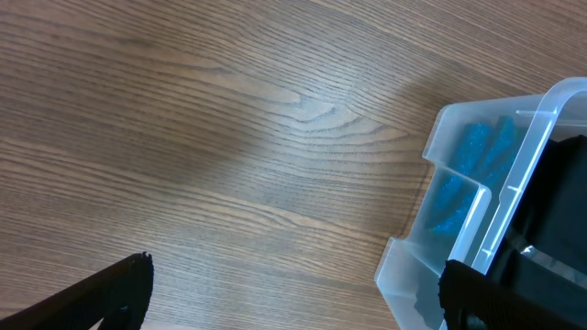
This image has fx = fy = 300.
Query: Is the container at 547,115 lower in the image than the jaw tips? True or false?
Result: false
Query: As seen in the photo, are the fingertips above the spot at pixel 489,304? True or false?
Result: true
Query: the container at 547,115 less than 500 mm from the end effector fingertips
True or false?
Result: true
